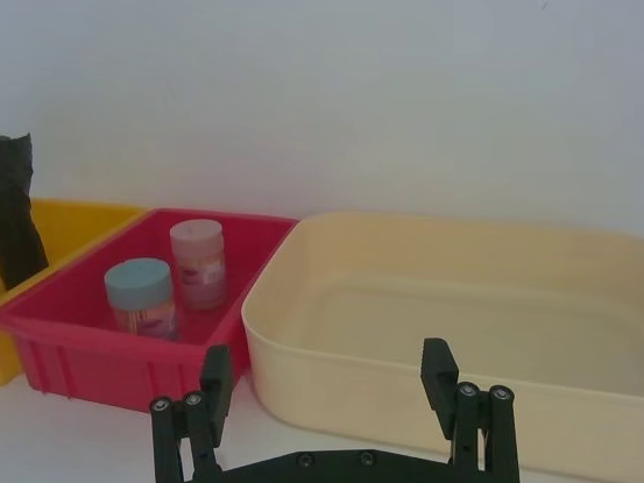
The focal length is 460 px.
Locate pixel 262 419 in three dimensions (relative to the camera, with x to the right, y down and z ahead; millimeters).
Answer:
(-42, 126, 320)

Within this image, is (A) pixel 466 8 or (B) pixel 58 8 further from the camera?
(B) pixel 58 8

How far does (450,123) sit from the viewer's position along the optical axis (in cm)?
46.2

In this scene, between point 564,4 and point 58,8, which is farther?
point 58,8

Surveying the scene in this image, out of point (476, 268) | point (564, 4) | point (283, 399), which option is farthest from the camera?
point (476, 268)

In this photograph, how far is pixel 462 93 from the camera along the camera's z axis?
0.446 m

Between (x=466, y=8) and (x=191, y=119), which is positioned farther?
(x=191, y=119)

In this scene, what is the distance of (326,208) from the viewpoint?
53.8cm

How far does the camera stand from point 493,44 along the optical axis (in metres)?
0.422

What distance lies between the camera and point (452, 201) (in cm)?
49.2

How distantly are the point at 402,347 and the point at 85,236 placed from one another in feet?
1.321

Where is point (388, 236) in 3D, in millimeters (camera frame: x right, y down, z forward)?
(71, -5, 496)

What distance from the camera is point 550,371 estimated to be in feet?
1.212

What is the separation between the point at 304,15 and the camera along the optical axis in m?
0.455

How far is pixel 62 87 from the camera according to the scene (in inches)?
21.76

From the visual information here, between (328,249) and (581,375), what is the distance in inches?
10.30

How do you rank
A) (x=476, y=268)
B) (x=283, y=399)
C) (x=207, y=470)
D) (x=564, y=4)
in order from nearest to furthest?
(x=207, y=470), (x=283, y=399), (x=564, y=4), (x=476, y=268)

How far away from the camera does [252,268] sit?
0.513 meters

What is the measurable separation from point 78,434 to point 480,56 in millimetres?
456

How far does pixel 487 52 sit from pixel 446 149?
0.095 metres

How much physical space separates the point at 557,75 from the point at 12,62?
0.602 m

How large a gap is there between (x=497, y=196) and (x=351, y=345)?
217 millimetres

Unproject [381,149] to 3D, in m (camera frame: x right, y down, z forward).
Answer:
(0.063, -0.098, 0.492)
